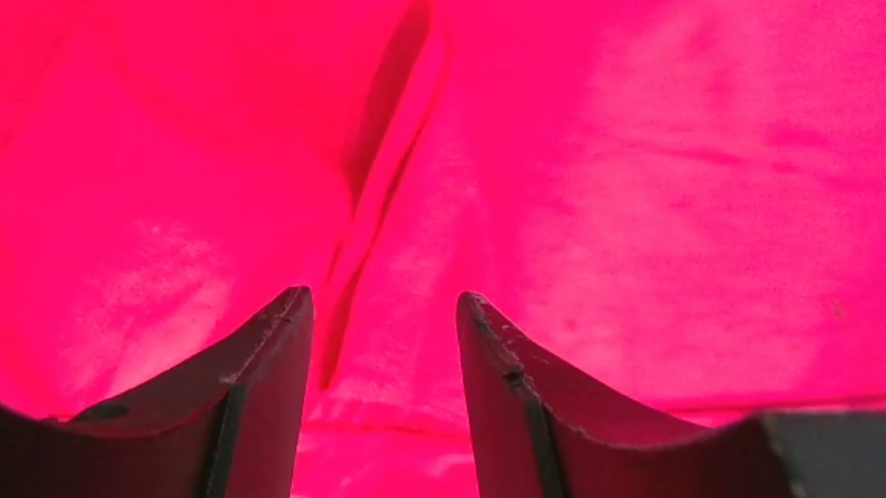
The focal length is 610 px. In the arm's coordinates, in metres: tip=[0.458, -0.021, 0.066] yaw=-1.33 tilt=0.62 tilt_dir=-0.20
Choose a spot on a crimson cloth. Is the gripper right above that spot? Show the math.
Crimson cloth: at (564, 83)
Spot straight below the gripper: (344, 246)
Gap right in the image ~ 0.073 m
Gap up in the image ~ 0.050 m
Image right, in the arm's axes = (cos(yaw), sin(yaw)) = (cos(-1.33), sin(-1.33)) = (0.238, -0.971)
Image up, in the arm's axes = (-sin(yaw), cos(yaw)) = (0.971, 0.238)
Move = gap right * image right + gap up * image up = 0.073 * (0.238, -0.971) + 0.050 * (0.971, 0.238) = (0.066, -0.059) m
New position = tip + move = (0.458, -0.021) + (0.066, -0.059) = (0.524, -0.080) m
Distance to move = sqrt(0.066**2 + (-0.059)**2) = 0.089 m
Lined up (within 0.02 m)? 0.089 >= 0.02, so no
